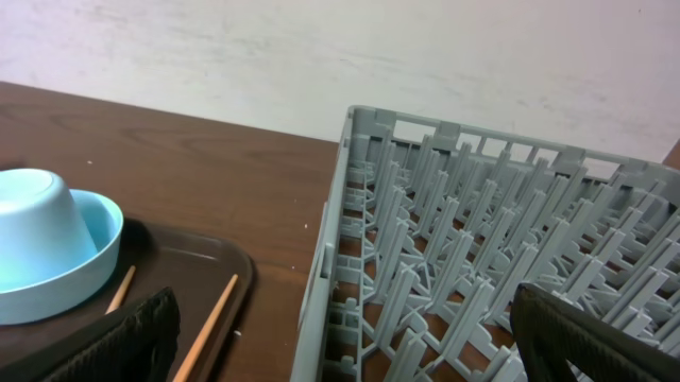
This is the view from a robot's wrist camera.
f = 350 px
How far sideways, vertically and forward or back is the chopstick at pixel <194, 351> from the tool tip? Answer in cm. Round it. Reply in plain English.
The move that takes the tool tip to the chopstick at pixel <194, 351>, in its own frame, is 10 cm left, 13 cm down and 10 cm forward.
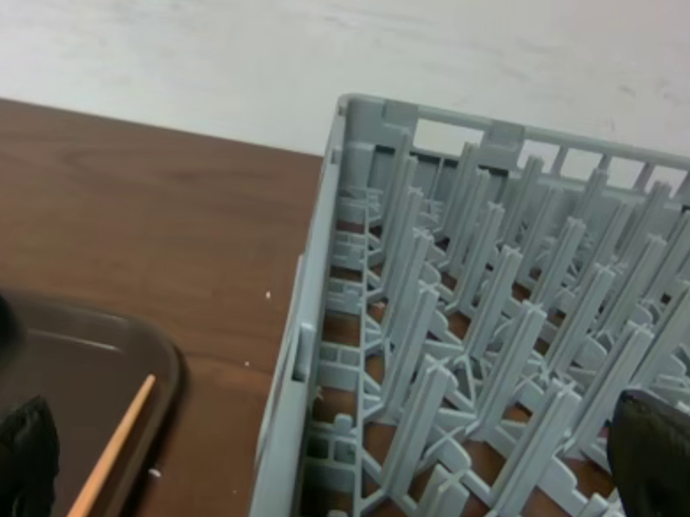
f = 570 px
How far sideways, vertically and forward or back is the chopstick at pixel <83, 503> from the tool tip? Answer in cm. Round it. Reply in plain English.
The move that takes the tool tip to the chopstick at pixel <83, 503>, in its own frame, is 10 cm left, 13 cm down and 10 cm forward.
